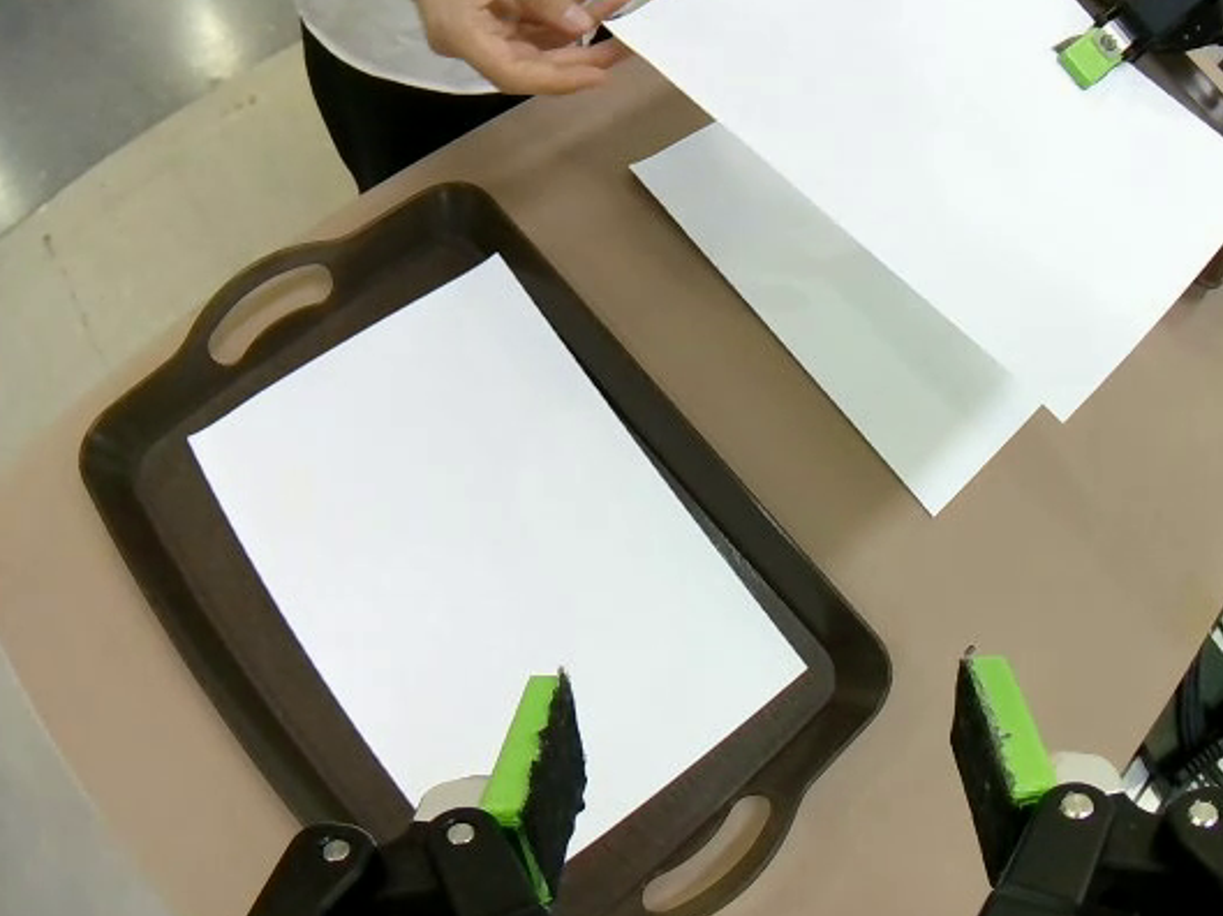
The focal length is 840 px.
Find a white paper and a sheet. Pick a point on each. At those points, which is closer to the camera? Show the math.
White paper: pixel (458, 530), depth ≈ 42.1 cm
Sheet: pixel (916, 387), depth ≈ 52.5 cm
Compare the depths: 42.1 < 52.5
Answer: white paper
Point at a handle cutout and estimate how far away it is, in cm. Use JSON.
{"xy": [304, 287], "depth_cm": 43.9}
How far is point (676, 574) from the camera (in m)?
0.443
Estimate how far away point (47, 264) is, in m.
1.201
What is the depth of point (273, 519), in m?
0.397
